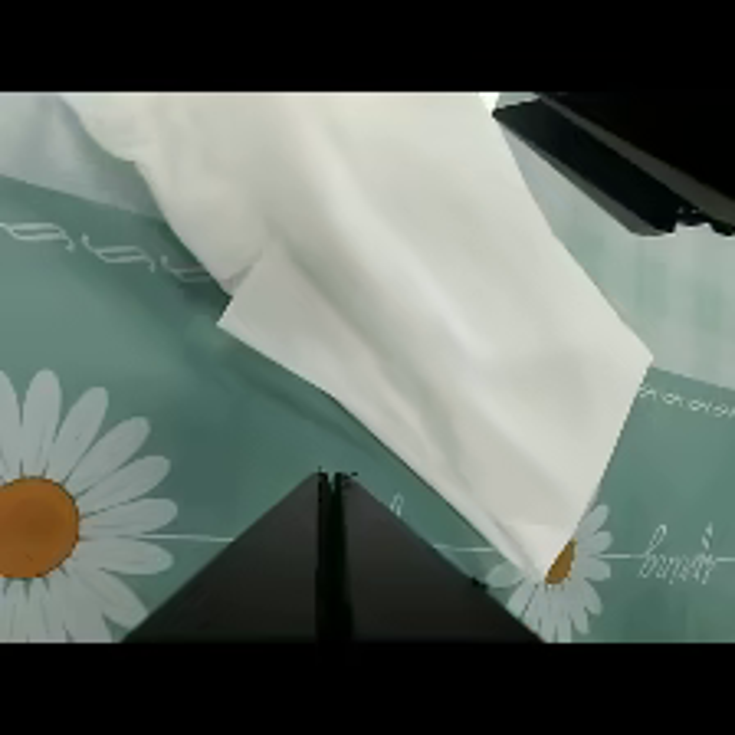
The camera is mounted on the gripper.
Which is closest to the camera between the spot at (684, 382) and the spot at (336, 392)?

the spot at (336, 392)

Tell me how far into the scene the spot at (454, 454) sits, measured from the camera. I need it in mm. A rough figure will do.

416 mm

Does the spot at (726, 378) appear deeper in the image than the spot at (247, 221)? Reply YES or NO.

YES

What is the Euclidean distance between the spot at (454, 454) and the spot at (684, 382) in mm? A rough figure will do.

256 mm

